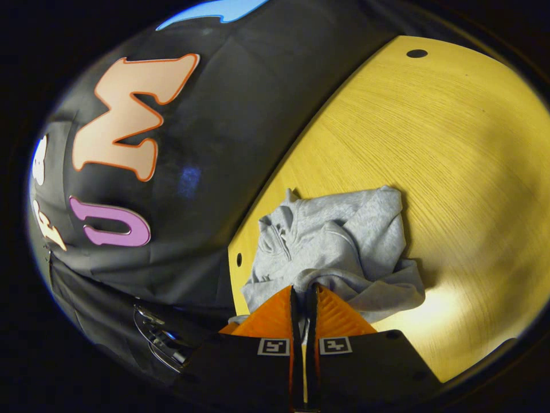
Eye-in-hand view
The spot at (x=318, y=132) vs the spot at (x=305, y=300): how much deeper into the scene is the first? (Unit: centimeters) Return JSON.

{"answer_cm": 25.6}

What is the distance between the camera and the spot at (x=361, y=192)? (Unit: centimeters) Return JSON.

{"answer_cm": 23.4}

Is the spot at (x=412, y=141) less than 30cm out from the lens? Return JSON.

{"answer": true}

